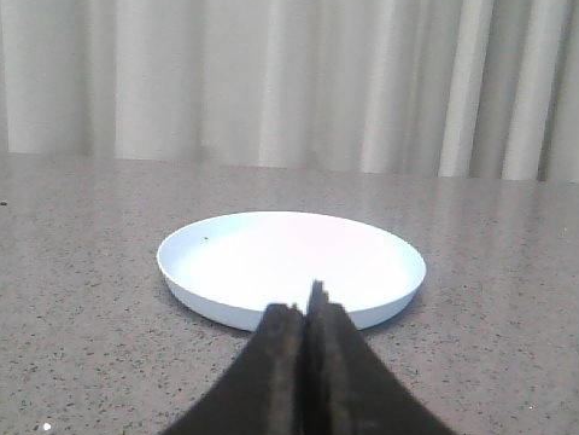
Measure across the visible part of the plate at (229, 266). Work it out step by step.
Actual span ~ 17.6 cm
Opposite edges: (163, 273), (425, 267)
Span in the image = sqrt((425 - 163)**2 + (273 - 267)**2) = 262 px
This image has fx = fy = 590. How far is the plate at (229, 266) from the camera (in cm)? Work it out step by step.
Distance from the camera = focal length * actual span / span in the image = 590 * 17.6 / 262 = 39.6 cm
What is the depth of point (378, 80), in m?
0.725
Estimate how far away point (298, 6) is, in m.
0.707
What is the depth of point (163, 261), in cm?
39.3
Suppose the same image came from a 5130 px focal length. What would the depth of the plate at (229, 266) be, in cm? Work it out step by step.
Distance from the camera = focal length * actual span / span in the image = 5130 * 17.6 / 262 = 344.6 cm
